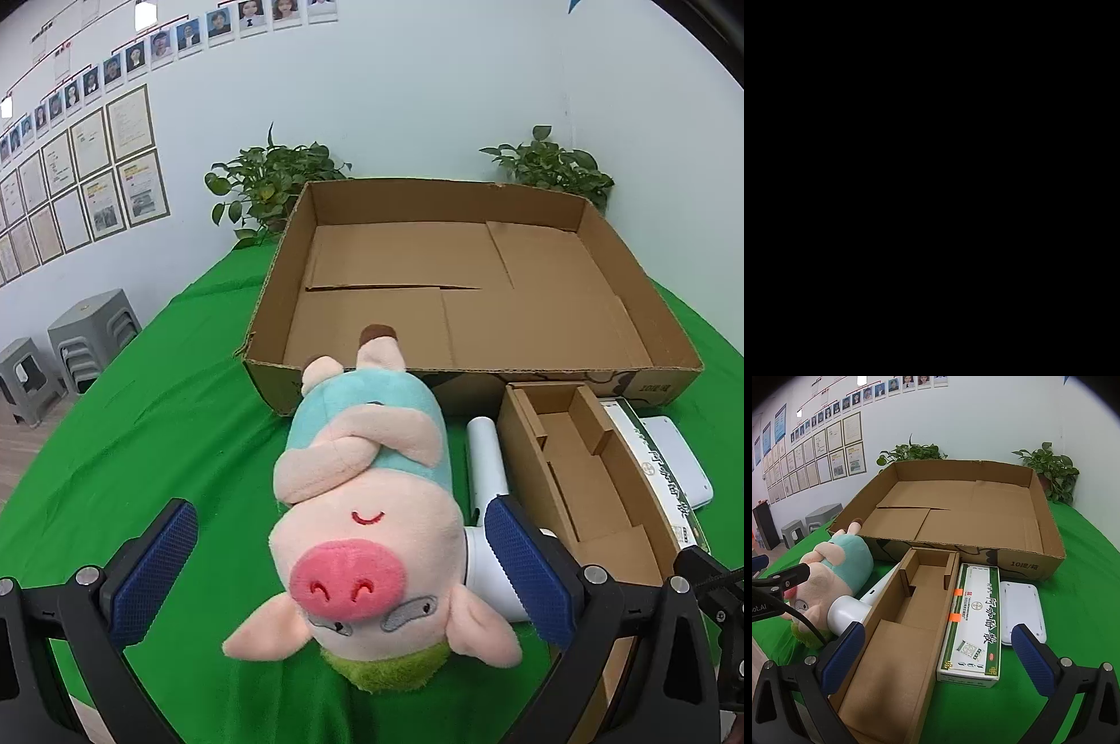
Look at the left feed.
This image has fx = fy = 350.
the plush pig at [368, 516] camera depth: 14 centimeters
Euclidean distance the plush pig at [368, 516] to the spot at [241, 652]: 10 centimeters
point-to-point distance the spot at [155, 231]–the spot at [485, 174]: 147 centimeters
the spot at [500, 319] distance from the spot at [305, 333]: 23 centimeters
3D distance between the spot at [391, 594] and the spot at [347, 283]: 40 centimeters
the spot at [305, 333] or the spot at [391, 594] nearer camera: the spot at [391, 594]
